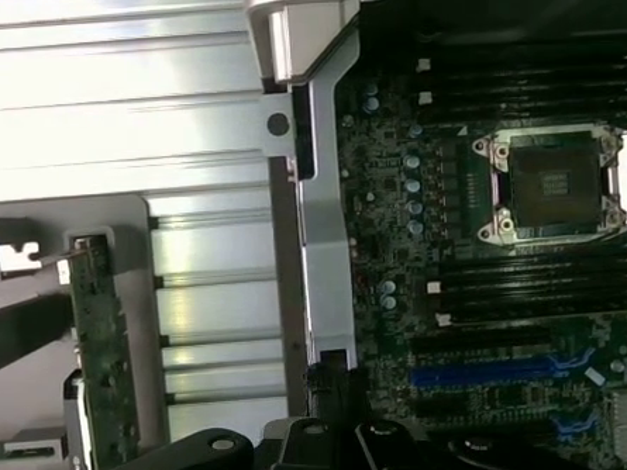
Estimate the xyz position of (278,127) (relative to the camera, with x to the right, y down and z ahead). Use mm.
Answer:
(-14, -42, 216)

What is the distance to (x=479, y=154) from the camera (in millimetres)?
352

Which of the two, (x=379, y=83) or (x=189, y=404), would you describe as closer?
(x=379, y=83)

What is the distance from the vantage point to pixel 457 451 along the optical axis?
0.10 m

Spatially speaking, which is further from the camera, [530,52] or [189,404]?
[189,404]

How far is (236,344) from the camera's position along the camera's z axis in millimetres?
373

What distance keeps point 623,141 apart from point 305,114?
239 millimetres

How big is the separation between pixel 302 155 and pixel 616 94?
244 millimetres

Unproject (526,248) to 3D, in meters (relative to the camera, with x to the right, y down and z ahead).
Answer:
(0.136, 0.008, 0.356)

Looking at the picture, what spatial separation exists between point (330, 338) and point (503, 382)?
202mm

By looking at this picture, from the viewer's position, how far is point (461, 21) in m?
0.30

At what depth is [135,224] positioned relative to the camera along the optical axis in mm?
363

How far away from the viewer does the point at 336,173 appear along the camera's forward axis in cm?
21.8

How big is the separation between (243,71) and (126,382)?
0.21m

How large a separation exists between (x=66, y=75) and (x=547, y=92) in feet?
1.02

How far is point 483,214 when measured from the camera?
35.4 cm

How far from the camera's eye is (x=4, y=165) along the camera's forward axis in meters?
0.36

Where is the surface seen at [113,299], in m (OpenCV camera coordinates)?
(-0.120, 0.038, 0.332)

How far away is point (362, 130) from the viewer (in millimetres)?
351

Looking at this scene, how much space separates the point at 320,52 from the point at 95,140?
218 millimetres
